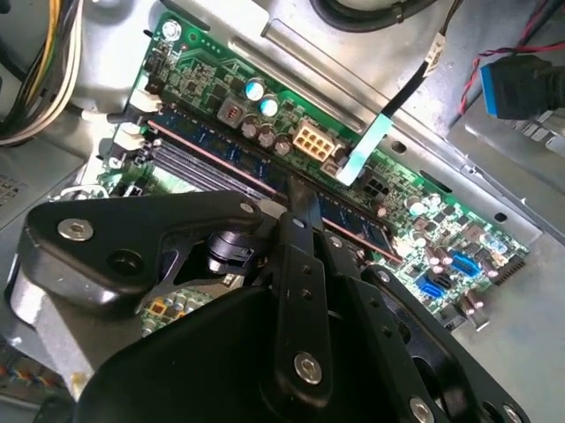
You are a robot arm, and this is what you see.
- point x=189, y=274 distance to camera: 10.3 cm
- the ram at x=207, y=142 depth (from camera): 15.1 cm
- estimated depth of point x=183, y=182: 18.9 cm
